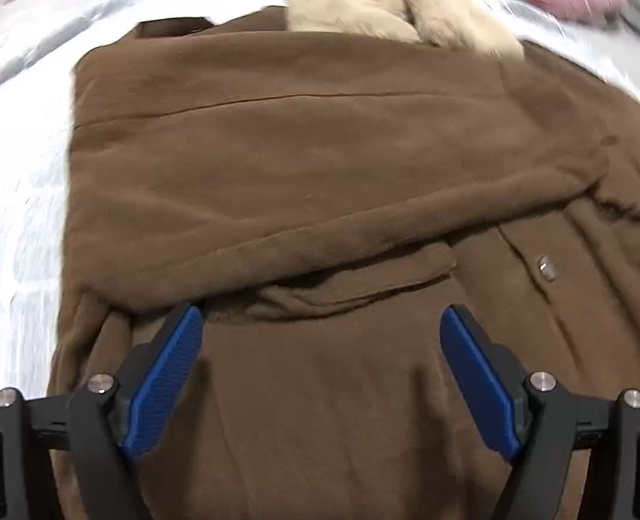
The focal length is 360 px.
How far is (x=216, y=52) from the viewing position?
0.206 m

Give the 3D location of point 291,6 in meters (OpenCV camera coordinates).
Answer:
(-0.024, -0.203, 0.240)

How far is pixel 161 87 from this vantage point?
190mm

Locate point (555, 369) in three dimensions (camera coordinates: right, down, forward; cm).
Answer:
(11.4, 5.7, 14.4)

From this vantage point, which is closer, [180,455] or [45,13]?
[180,455]

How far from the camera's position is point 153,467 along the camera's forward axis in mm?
109

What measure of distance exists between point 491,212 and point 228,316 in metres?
0.148

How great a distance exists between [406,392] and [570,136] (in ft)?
0.780

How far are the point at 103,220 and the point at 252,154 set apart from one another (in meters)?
0.083

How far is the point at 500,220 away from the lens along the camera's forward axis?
191 mm

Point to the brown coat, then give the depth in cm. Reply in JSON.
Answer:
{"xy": [333, 174], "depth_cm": 18.1}

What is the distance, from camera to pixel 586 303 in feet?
0.543

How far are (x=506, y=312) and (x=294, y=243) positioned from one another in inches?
4.26

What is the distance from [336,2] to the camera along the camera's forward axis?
0.813 ft

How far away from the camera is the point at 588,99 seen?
29.3 cm

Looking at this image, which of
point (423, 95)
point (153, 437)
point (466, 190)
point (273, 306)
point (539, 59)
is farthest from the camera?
point (539, 59)

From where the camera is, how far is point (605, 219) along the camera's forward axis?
0.202 metres

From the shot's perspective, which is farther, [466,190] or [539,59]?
[539,59]
